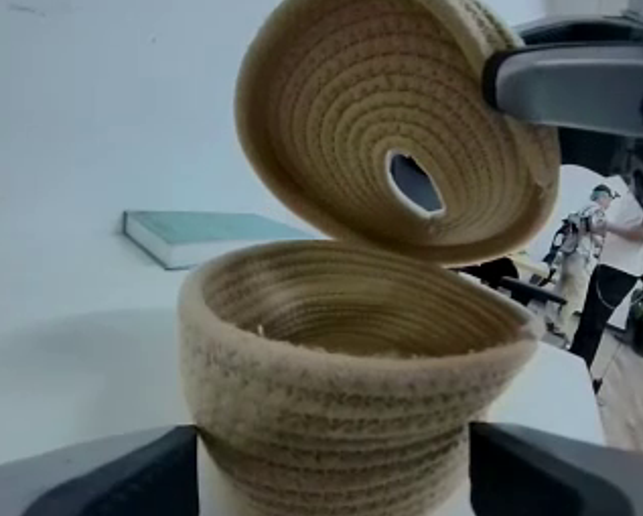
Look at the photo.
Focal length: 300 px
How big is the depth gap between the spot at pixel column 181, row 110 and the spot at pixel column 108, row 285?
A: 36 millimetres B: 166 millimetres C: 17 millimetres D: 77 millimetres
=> B
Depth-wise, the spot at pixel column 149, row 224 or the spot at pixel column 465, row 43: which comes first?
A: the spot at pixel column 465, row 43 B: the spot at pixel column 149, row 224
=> A
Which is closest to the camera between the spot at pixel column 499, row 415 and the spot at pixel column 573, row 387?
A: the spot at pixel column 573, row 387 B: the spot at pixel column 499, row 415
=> B
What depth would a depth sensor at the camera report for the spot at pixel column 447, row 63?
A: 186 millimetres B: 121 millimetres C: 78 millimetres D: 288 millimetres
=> B
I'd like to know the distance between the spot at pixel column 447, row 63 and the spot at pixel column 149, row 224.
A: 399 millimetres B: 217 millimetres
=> A
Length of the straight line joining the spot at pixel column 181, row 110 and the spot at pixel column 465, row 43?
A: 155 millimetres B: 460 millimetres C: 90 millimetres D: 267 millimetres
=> B
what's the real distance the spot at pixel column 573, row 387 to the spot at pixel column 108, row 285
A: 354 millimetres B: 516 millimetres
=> B
